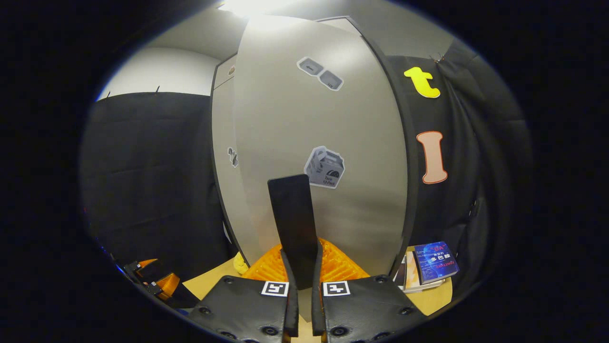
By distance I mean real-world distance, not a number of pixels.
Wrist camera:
line length pixel (198,268) to pixel (329,253) ... 0.837 m
pixel (289,195) observed depth ... 0.109 m
range pixel (405,237) to pixel (386,109) ... 0.145 m
depth at pixel (384,241) ... 0.132 m
pixel (198,268) depth estimate ... 0.489 m
lens-to-pixel (329,253) distance ... 0.105 m
